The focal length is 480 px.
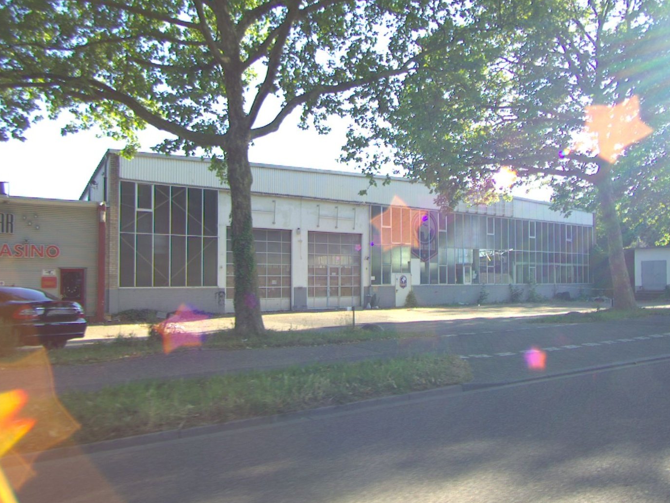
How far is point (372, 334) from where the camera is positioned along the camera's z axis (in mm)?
10733

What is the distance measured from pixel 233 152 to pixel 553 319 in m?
11.3

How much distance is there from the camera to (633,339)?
11.6 meters

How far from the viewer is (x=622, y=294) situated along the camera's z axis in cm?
1828

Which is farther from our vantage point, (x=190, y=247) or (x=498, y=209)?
(x=498, y=209)

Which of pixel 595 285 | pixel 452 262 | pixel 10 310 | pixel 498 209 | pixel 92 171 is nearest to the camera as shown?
pixel 10 310

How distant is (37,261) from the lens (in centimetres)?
2031

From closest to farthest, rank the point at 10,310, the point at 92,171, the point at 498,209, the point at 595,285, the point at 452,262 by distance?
1. the point at 10,310
2. the point at 92,171
3. the point at 452,262
4. the point at 498,209
5. the point at 595,285

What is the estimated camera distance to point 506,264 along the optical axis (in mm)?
37984

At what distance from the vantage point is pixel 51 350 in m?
8.63

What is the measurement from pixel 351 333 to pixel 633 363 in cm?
538

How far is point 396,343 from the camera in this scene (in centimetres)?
994

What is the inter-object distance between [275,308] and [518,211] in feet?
73.9

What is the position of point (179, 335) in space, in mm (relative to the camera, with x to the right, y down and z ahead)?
(-3322, 1725, 10043)

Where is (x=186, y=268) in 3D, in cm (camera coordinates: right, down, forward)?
(-755, 82, 2399)

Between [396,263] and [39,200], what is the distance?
66.6 feet

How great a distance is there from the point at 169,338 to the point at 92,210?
14.4 meters

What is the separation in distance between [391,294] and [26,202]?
20851mm

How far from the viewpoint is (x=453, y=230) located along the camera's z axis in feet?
114

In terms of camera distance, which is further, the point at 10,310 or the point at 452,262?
the point at 452,262

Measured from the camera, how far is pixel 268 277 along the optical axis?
2686cm

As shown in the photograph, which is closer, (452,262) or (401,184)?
(401,184)

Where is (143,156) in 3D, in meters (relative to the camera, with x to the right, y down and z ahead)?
(-9.32, -4.46, 23.00)
